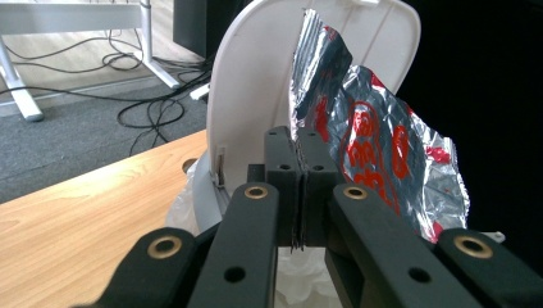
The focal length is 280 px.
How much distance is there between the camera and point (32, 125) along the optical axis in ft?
4.237

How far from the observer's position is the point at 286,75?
169mm

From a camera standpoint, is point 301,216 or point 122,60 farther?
point 122,60

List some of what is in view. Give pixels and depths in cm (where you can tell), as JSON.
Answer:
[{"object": "lid", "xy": [250, 96], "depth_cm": 16.5}, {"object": "foil bag", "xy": [384, 159]}, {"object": "thin clear plastic bag", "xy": [186, 205]}]

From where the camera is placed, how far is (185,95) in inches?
69.58

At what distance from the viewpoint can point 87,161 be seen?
1220 mm

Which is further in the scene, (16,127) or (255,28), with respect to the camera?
(16,127)

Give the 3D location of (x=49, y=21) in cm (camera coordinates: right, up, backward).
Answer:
(-114.1, 68.2, -141.6)

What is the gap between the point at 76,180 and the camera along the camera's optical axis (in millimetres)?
441

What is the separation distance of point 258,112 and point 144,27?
1942mm

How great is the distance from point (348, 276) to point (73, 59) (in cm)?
220.0

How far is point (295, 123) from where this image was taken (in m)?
0.125

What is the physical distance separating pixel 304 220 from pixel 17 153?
1520 millimetres

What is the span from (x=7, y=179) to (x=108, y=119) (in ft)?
1.618

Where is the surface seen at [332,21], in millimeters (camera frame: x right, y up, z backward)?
(36, 79, -164)

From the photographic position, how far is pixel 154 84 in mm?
1775

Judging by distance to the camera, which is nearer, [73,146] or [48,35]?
[73,146]

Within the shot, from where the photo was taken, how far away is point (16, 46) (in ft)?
5.557
